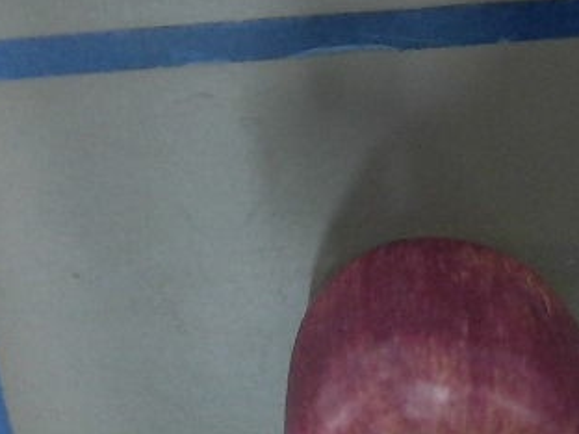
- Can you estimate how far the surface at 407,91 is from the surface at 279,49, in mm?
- A straight line from the surface at 279,49 to the surface at 407,91 would be 33 mm long.
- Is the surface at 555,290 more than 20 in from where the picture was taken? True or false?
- False.
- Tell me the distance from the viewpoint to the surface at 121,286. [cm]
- Seen from the camera, the surface at 121,286 lies at a depth of 23.6 cm.
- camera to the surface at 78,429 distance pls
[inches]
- Relative to the camera, the surface at 78,429 sits at a depth of 10.0 in.
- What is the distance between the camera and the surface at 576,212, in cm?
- The distance from the camera to the surface at 576,212 is 21.4 cm.
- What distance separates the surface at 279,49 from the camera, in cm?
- The surface at 279,49 sits 20.8 cm from the camera.
